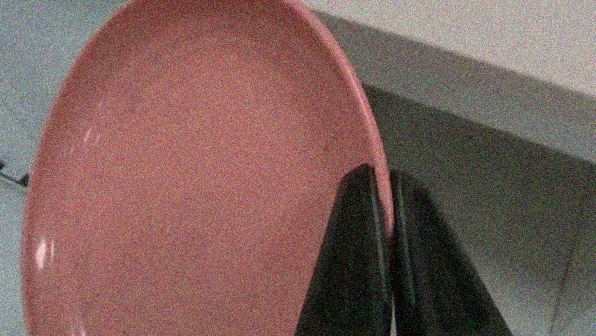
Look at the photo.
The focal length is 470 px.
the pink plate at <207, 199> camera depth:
0.170 meters
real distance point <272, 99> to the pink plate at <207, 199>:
0.043 meters
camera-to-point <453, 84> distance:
0.253 meters
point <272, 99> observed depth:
0.156 meters
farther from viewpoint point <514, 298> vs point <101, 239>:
Point <514, 298>
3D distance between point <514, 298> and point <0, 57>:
0.633 meters
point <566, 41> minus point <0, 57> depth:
-0.272 meters
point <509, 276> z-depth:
0.559 meters
